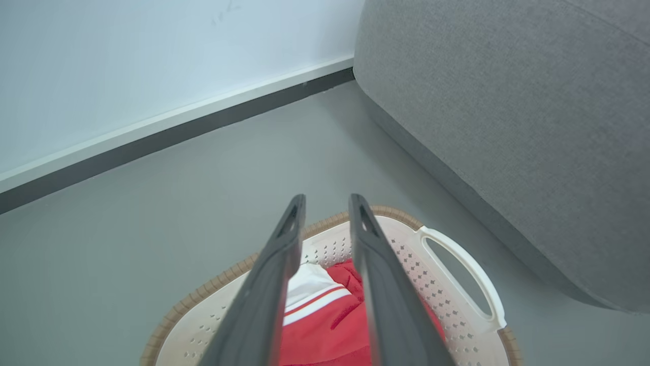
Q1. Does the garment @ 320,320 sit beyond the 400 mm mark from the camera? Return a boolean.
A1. false

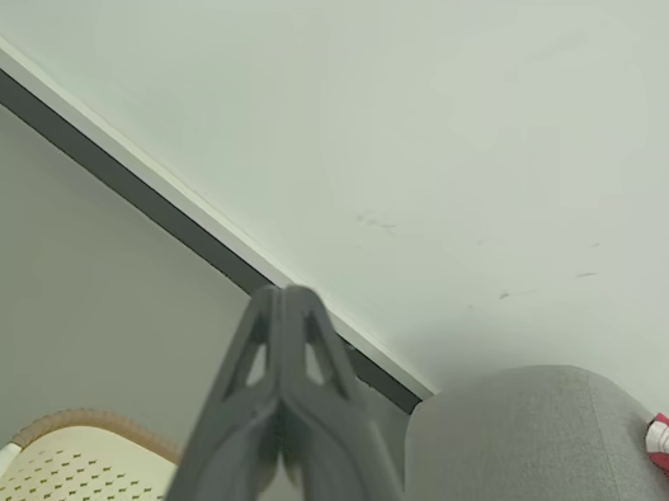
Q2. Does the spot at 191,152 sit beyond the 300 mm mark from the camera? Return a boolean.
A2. true

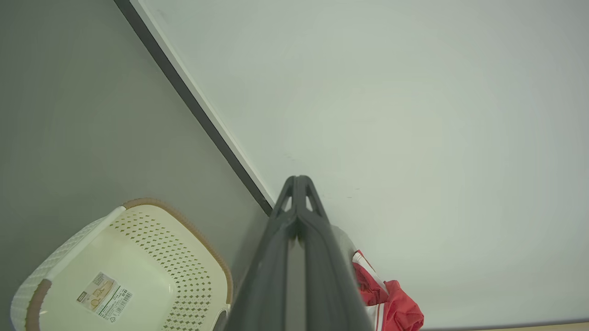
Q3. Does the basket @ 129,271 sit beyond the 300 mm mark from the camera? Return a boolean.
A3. true

